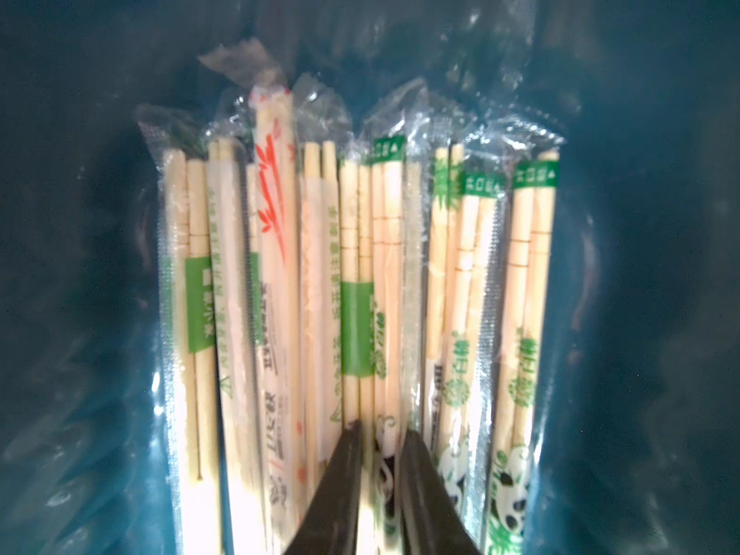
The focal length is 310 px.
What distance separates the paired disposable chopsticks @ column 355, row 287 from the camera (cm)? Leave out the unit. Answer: 8.4
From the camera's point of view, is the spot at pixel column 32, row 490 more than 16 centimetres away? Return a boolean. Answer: false
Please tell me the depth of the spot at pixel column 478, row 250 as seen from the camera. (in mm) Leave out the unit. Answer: 84
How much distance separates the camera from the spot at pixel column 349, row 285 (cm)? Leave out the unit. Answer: 8.4
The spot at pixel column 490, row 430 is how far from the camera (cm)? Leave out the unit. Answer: 9.0
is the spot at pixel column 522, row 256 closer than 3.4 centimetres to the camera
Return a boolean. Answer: false
